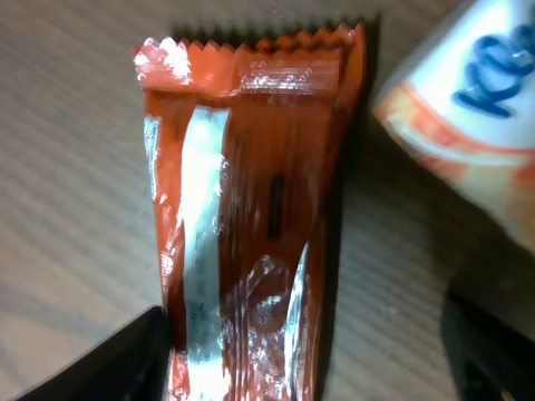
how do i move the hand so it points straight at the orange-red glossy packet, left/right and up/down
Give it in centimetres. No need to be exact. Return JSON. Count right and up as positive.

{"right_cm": -1, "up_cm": 6}

